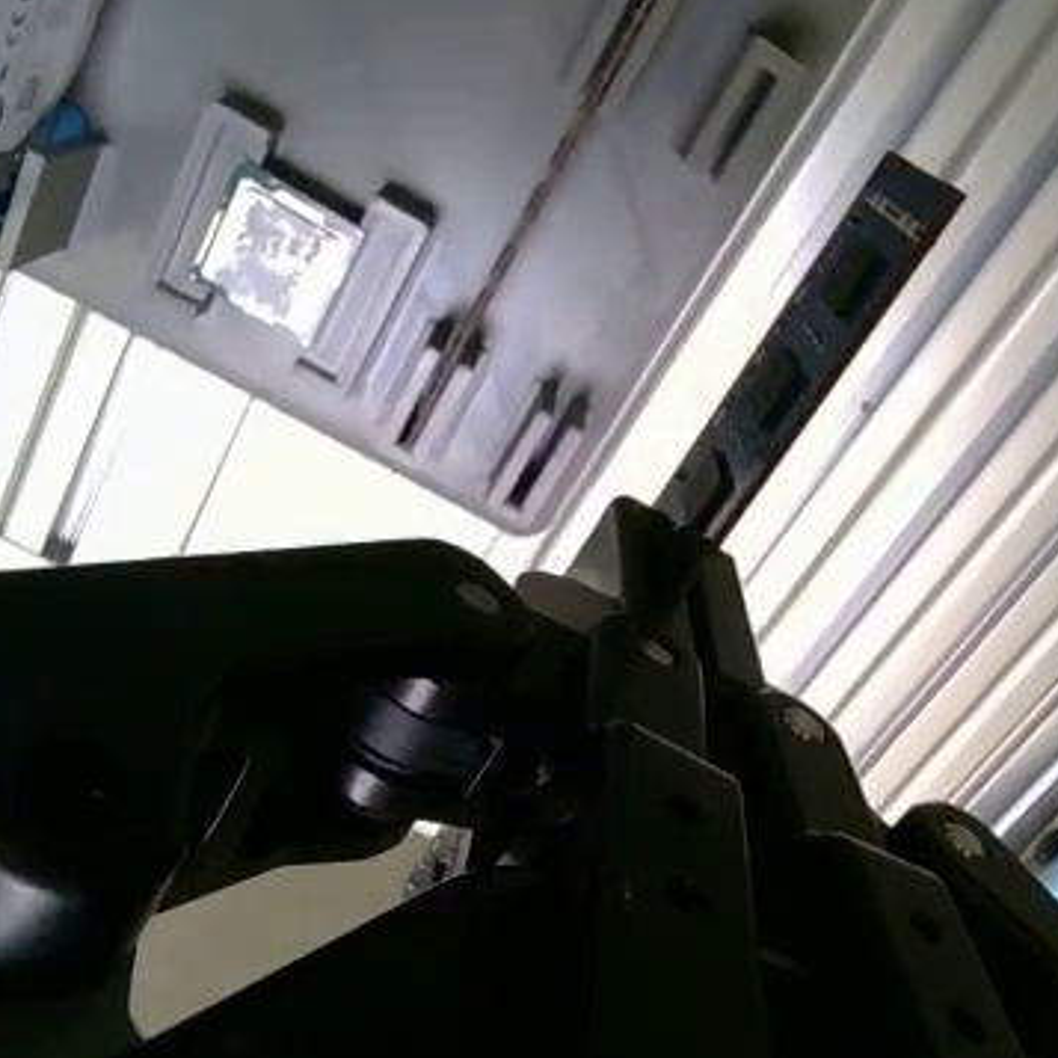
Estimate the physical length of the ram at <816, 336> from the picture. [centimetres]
Probably 5.1 centimetres.
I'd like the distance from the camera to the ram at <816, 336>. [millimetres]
Roughly 140 millimetres.
